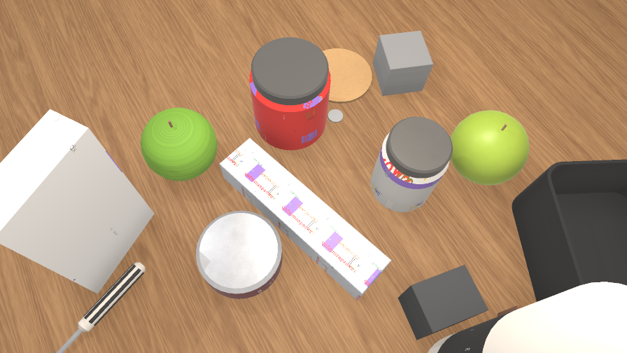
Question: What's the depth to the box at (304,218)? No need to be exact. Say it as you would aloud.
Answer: Forty-six centimetres

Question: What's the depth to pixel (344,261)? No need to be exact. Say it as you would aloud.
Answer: Forty-four centimetres

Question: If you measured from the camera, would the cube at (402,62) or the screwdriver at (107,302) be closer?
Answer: The screwdriver

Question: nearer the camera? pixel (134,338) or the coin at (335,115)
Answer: Pixel (134,338)

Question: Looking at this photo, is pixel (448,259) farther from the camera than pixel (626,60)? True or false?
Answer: False

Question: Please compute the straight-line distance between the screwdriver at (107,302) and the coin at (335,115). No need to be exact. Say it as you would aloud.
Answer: Thirty-two centimetres

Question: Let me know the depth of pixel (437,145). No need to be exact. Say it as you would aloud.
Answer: Forty-three centimetres

